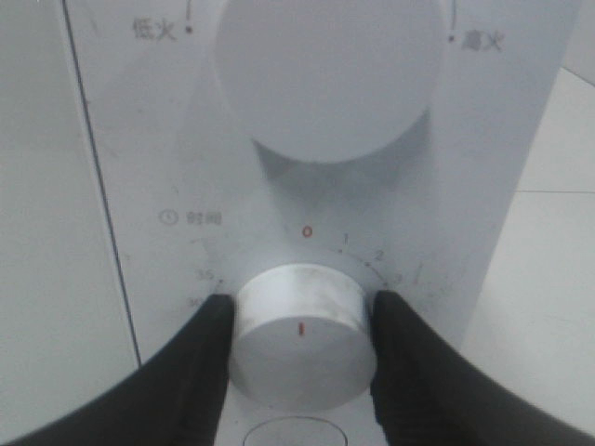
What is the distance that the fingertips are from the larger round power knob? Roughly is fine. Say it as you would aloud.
Seven centimetres.
